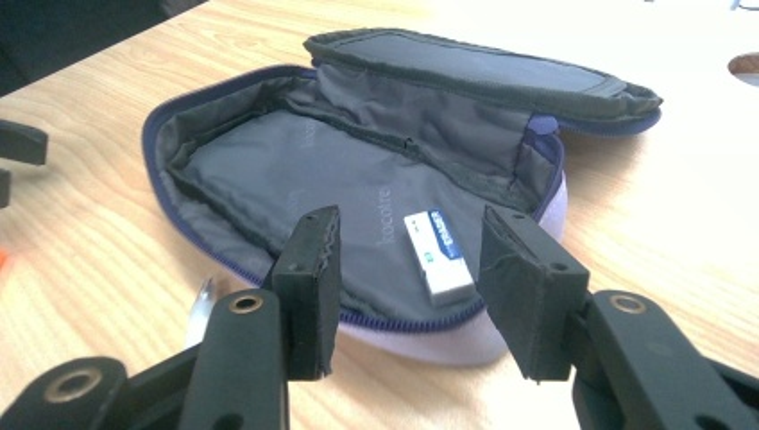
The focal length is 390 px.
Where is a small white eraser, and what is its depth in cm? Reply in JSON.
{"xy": [446, 275], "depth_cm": 15.6}
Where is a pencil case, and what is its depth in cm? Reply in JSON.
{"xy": [401, 129], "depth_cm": 23.3}
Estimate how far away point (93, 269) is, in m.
0.208
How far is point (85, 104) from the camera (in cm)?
34.1
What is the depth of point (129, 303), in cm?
18.9
